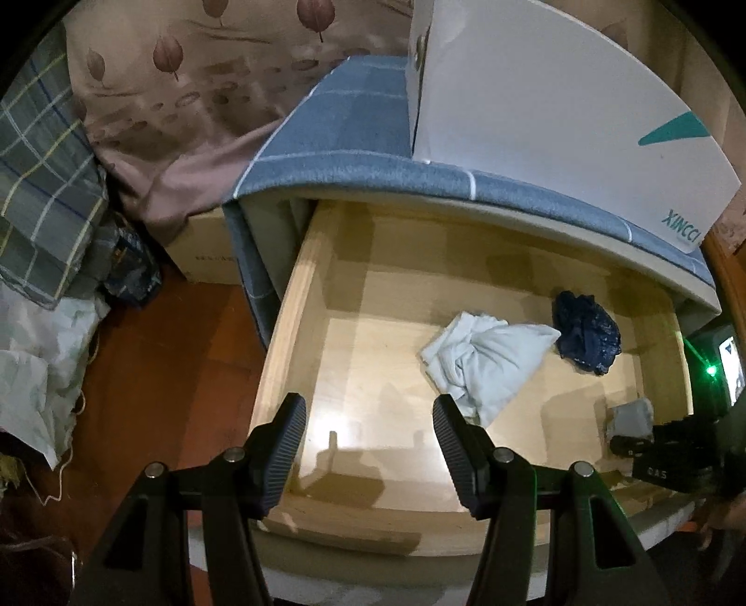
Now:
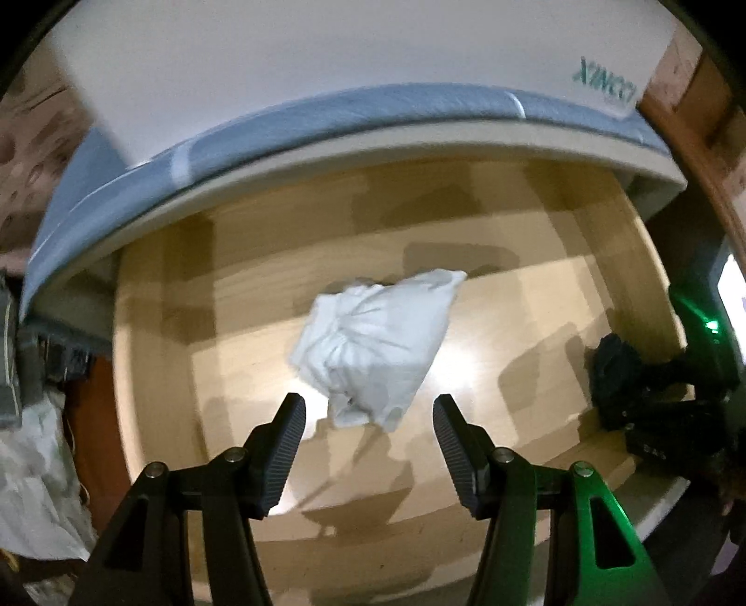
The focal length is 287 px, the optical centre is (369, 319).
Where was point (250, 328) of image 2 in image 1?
[391, 318]
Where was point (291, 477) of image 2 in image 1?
[384, 446]
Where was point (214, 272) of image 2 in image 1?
[368, 264]
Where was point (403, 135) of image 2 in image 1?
[577, 232]
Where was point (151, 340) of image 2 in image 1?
[317, 288]
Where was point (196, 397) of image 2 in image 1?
[321, 354]
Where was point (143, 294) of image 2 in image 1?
[324, 249]
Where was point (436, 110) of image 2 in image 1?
[593, 224]
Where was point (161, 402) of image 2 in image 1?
[304, 340]
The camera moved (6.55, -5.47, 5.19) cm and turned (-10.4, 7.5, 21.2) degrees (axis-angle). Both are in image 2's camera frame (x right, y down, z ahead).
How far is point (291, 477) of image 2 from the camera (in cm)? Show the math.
In image 1: (384, 446)
Lens distortion: too large to triangulate
Estimated depth ~ 17.2 cm
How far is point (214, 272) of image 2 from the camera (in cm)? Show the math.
In image 1: (368, 264)
Lens distortion: too large to triangulate
Estimated depth ~ 21.5 cm
